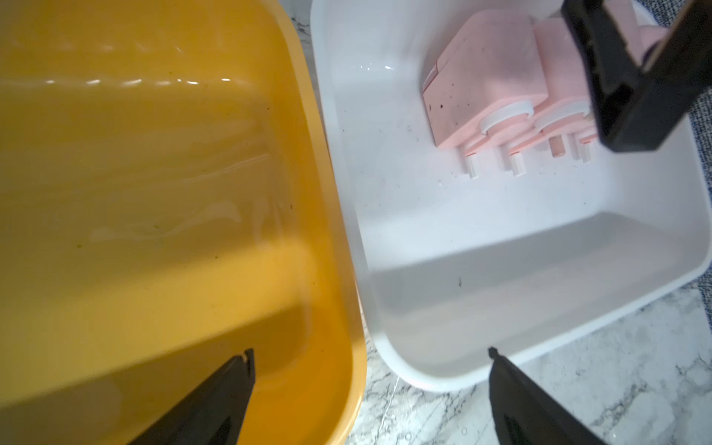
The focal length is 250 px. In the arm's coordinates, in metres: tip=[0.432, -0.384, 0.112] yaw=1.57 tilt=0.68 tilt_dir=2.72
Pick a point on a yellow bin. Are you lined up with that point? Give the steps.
Yellow bin: at (174, 257)
Going straight down, the gripper lands at: (346, 345)
Error right in the picture ≈ -0.098 m
Error up in the picture ≈ 0.041 m
Picture right, in the arm's axes = (cos(yaw), sin(yaw)) = (cos(1.57), sin(1.57)) = (0.001, 1.000)
Picture up, in the arm's axes = (-sin(yaw), cos(yaw)) = (-1.000, 0.001)
Move = error right × picture right + error up × picture up = -0.098 × (0.001, 1.000) + 0.041 × (-1.000, 0.001) = (-0.041, -0.098) m
New position = tip + move = (0.432, -0.384) + (-0.041, -0.098) = (0.391, -0.482) m
Distance to move = √((-0.041)² + (-0.098)²) = 0.106 m
Lined up (within 0.02 m)? 0.106 ≥ 0.02, so no
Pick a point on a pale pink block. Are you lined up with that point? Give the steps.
Pale pink block: at (490, 75)
Going straight down, the gripper lands at: (346, 345)
Error right in the picture ≈ 0.093 m
Error up in the picture ≈ 0.151 m
Picture right, in the arm's axes = (cos(yaw), sin(yaw)) = (cos(1.57), sin(1.57)) = (0.001, 1.000)
Picture up, in the arm's axes = (-sin(yaw), cos(yaw)) = (-1.000, 0.001)
Move = error right × picture right + error up × picture up = 0.093 × (0.001, 1.000) + 0.151 × (-1.000, 0.001) = (-0.151, 0.093) m
New position = tip + move = (0.432, -0.384) + (-0.151, 0.093) = (0.281, -0.291) m
Distance to move = √((-0.151)² + 0.093²) = 0.177 m
Lined up (within 0.02 m)? 0.177 ≥ 0.02, so no
